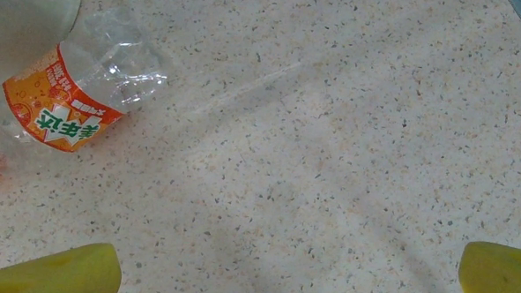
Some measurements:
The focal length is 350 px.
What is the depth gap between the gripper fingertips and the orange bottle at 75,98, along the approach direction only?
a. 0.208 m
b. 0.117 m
b
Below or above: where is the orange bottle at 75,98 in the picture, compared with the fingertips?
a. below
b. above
b
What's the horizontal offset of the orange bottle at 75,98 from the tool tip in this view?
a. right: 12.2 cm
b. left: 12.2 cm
b
